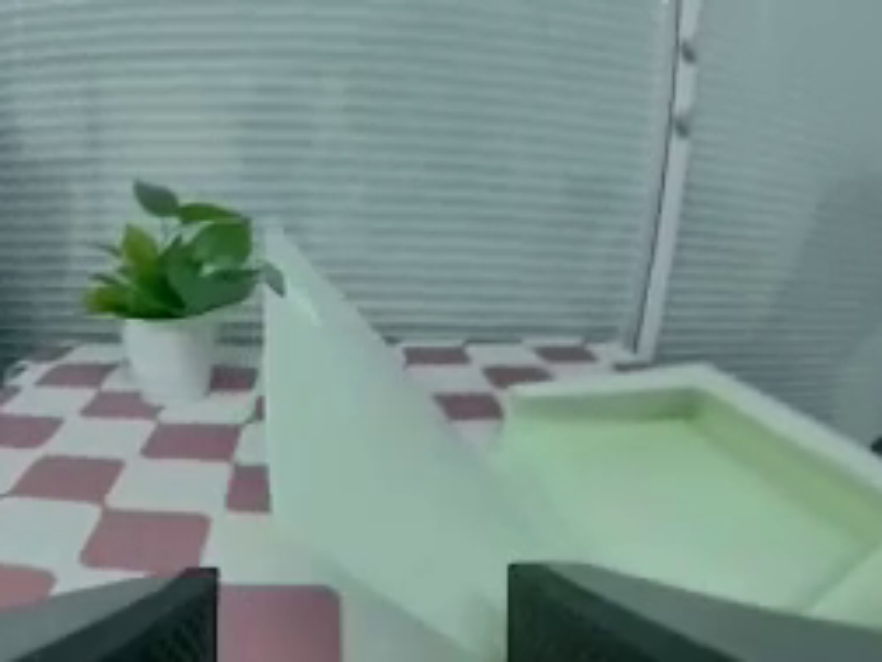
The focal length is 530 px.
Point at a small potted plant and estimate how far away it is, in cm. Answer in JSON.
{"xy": [176, 271], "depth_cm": 47.2}
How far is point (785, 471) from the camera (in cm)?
35.5
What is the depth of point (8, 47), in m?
0.57
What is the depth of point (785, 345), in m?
0.82
